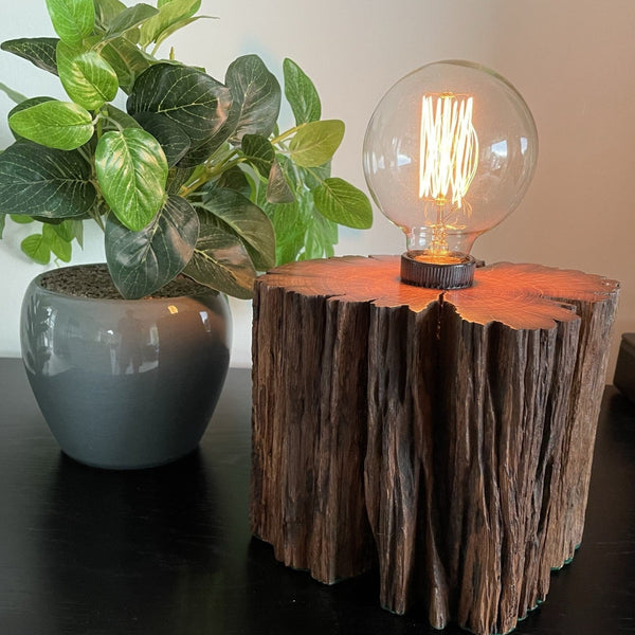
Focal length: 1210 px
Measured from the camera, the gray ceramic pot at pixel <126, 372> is 76.5 centimetres away.
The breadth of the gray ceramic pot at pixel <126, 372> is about 13.0 centimetres.
